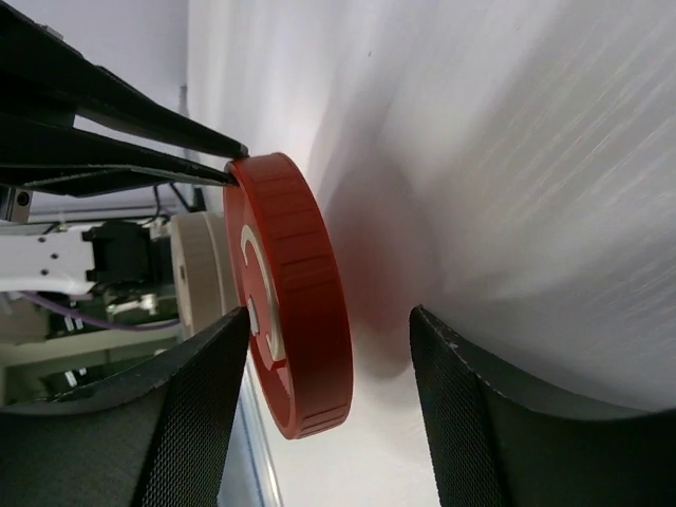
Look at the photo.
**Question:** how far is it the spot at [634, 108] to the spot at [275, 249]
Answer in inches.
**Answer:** 3.5

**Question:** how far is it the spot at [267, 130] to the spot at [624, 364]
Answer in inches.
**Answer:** 9.8

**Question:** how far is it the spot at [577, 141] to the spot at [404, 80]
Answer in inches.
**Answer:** 2.7

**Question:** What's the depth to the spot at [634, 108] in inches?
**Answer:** 3.0

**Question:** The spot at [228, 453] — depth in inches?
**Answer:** 24.2

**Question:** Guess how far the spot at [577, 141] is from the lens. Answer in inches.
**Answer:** 3.4

